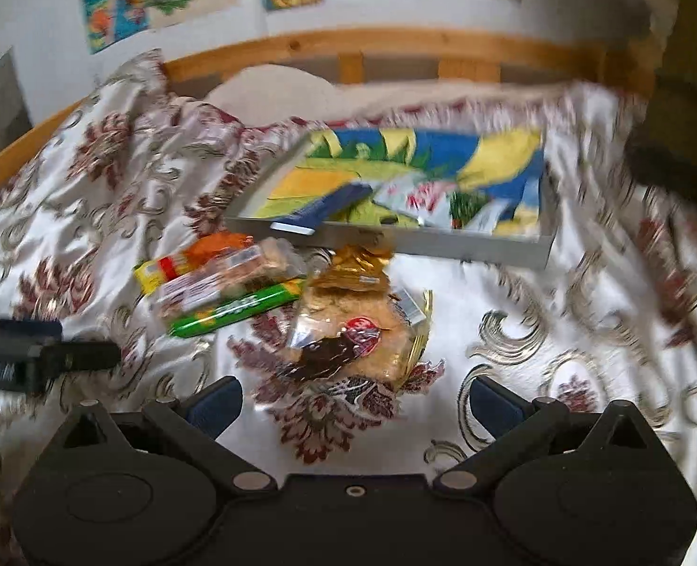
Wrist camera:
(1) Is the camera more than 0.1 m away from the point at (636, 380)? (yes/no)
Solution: Yes
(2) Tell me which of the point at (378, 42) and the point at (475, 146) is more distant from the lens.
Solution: point at (378, 42)
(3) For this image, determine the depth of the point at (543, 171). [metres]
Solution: 0.353
